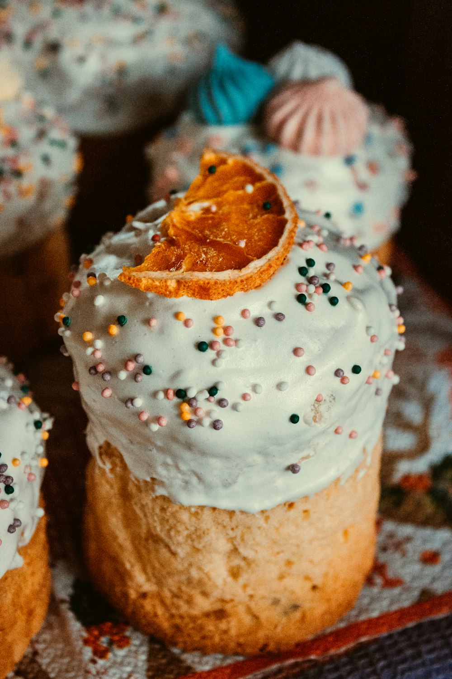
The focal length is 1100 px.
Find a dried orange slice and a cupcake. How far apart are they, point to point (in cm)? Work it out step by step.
Dried orange slice: at (221, 233), depth ≈ 22.6 cm
Cupcake: at (232, 413), depth ≈ 22.2 cm
Difference across the image ≈ 3.7 cm
Depth difference = 22.6 − 22.2 = 0.4 cm
Total distance = √(difference across the image² + depth difference²) = √(3.7² + 0.4²) = 3.7 cm
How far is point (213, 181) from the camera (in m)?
0.240
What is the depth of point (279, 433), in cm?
22.3
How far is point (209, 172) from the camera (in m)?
0.241
